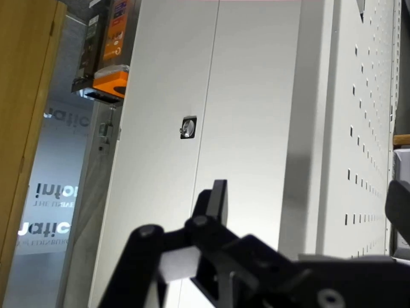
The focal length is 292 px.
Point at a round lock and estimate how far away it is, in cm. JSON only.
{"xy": [188, 127], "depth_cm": 120.9}
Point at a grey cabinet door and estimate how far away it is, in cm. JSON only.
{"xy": [314, 171], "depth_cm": 16.7}
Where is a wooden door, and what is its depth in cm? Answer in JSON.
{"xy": [11, 128], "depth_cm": 189.3}
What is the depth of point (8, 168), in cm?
189.4
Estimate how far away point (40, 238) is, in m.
2.139
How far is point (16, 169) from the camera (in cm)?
192.7
